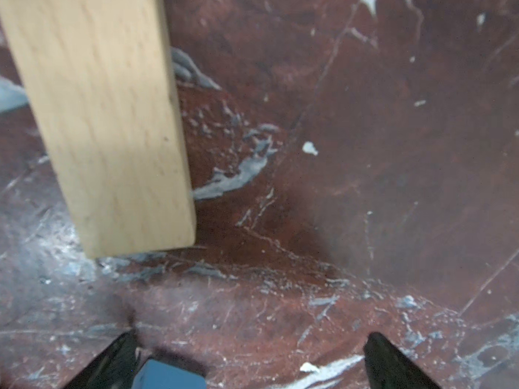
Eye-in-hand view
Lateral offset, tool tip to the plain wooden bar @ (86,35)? 0.033 metres left to line up with the plain wooden bar @ (86,35).
